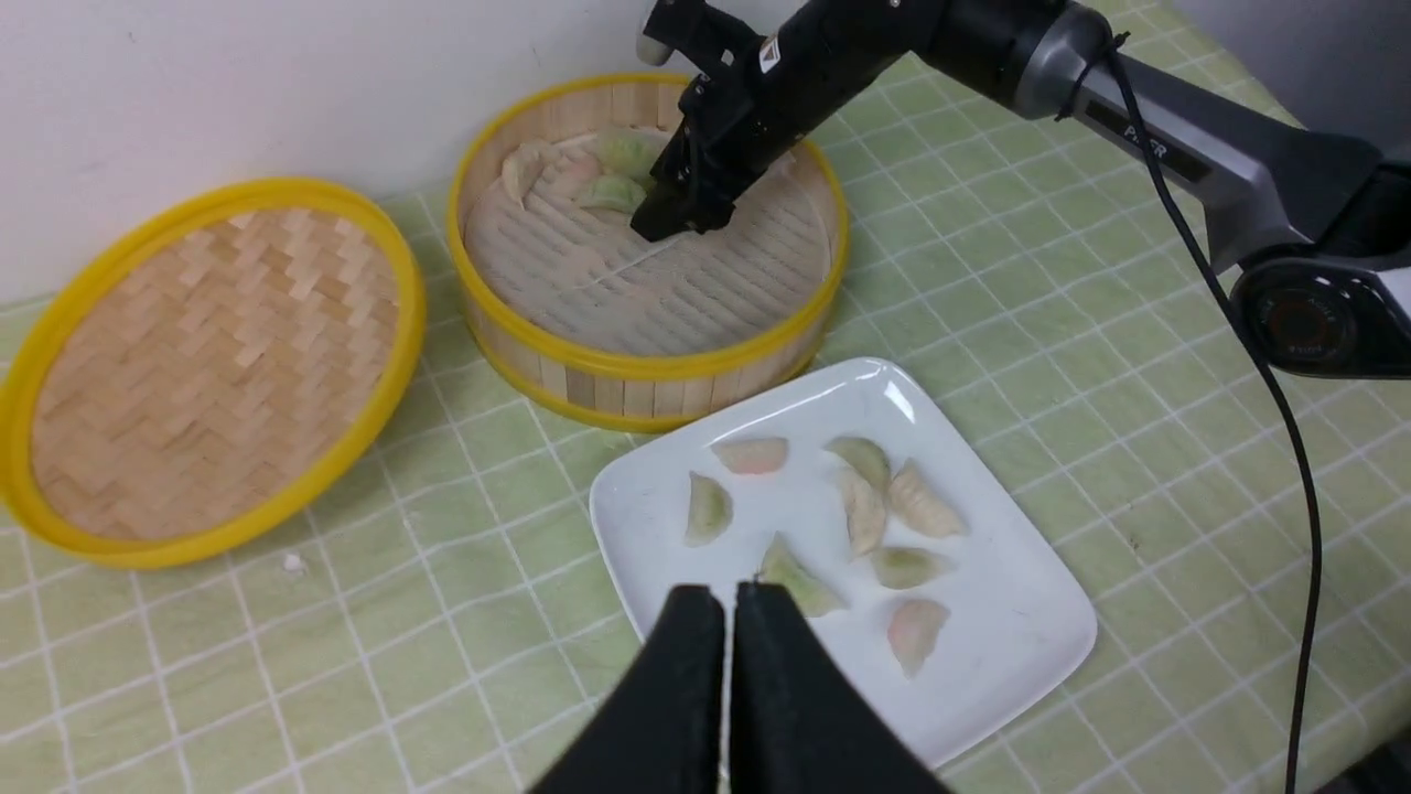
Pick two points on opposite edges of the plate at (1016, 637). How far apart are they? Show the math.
Actual span ≈ 23.8 cm
Edge pixels: (709, 417), (967, 748)
Apparent span = √((967 − 709)² + (748 − 417)²) = 420 px
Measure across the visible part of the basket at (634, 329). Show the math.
Actual span ≈ 25.1 cm
Edge pixels: (464, 293), (843, 202)
Apparent span = √((843 − 464)² + (293 − 202)²) = 390 px
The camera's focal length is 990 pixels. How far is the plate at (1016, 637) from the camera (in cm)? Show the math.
Distance = focal length × actual span / apparent span = 990 × 23.8 / 420 = 56.1 cm
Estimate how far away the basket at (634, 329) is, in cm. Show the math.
Distance = focal length × actual span / apparent span = 990 × 25.1 / 390 = 63.7 cm
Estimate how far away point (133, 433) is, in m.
0.590
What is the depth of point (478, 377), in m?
0.641
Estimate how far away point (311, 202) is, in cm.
63.5
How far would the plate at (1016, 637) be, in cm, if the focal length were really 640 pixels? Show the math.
Distance = focal length × actual span / apparent span = 640 × 23.8 / 420 = 36.3 cm
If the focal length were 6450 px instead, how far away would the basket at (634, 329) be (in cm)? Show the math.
Distance = focal length × actual span / apparent span = 6450 × 25.1 / 390 = 415.1 cm
